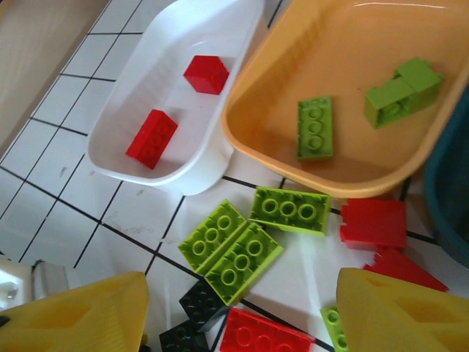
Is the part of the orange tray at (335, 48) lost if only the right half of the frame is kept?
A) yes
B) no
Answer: B
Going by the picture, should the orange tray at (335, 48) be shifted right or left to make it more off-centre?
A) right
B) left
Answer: A
